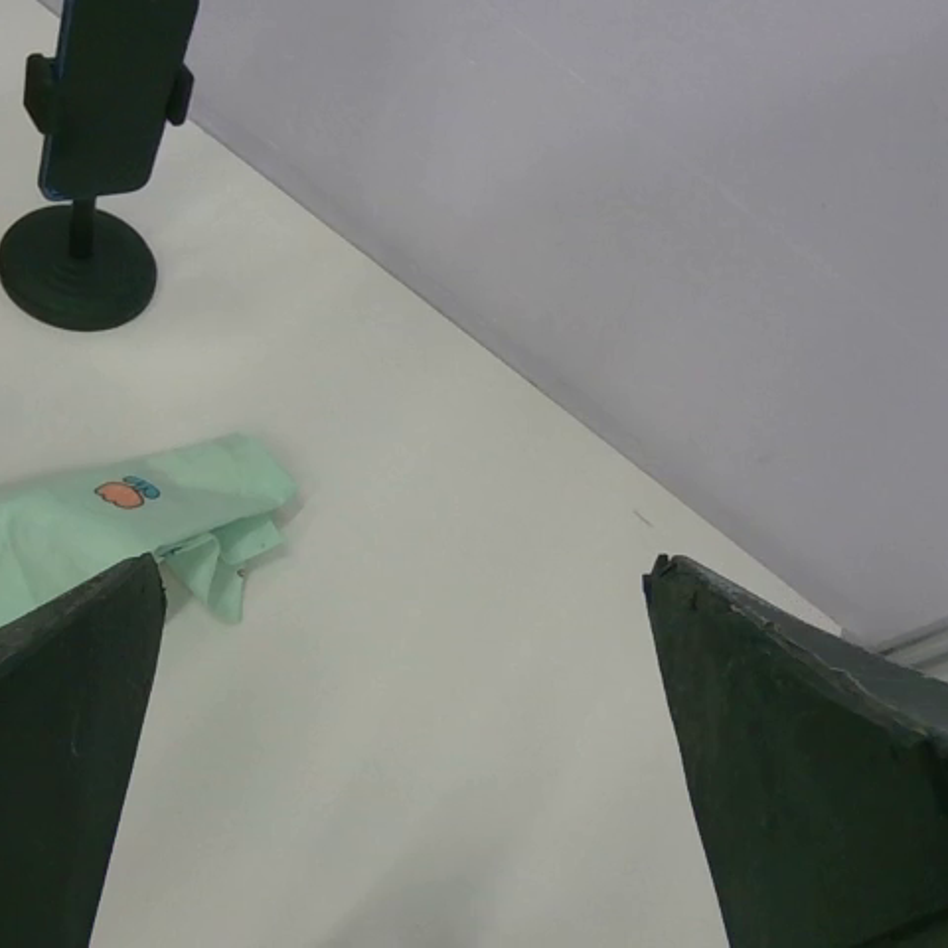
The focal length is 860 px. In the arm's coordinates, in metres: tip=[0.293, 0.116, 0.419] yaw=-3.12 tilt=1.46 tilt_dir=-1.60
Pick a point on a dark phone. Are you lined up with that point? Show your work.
Dark phone: at (125, 38)
Going straight down, the gripper lands at: (154, 873)
Gap right in the picture ≈ -0.097 m
Gap up in the picture ≈ 0.363 m
Picture right, in the arm's axes = (cos(yaw), sin(yaw)) = (cos(-3.12), sin(-3.12)) = (-1.000, -0.022)
Picture up, in the arm's axes = (-sin(yaw), cos(yaw)) = (0.022, -1.000)
Move = gap right × picture right + gap up × picture up = -0.097 × (-1.000, -0.022) + 0.363 × (0.022, -1.000) = (0.105, -0.361) m
Target = tip + move = (0.293, 0.116) + (0.105, -0.361) = (0.398, -0.245) m
Distance to move = √(0.105² + (-0.361)²) = 0.376 m
Lined up (within 0.02 m)? 0.376 ≥ 0.02, so no
